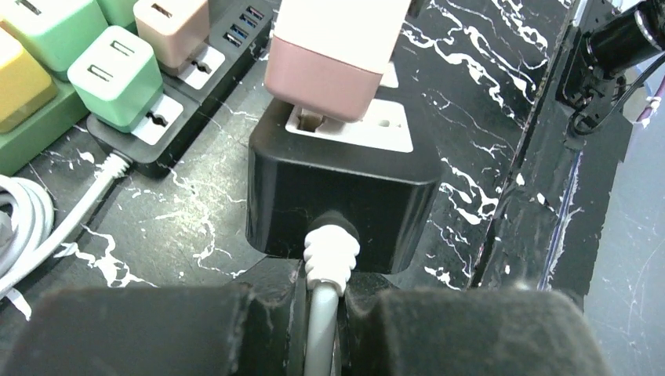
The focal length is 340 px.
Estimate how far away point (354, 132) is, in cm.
8.7
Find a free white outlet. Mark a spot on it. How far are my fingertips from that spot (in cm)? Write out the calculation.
Where the fingertips would meet: at (320, 231), depth ≈ 14.9 cm
Free white outlet: at (167, 109), depth ≈ 22.1 cm
Forward = object depth − fingertip depth = 22.1 − 14.9 = 7.2 cm
Right of the fingertips ≈ -10.2 cm
Down from the fingertips ≈ -7.1 cm
Total distance = √(forward² + right² + down²) = √(7.2² + (-10.2)² + (-7.1)²) = 14.4 cm
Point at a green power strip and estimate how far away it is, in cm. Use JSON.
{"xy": [26, 141], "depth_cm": 20.2}
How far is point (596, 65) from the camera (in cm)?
41.0
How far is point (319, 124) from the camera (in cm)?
8.8
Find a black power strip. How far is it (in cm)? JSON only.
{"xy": [238, 38], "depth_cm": 24.9}
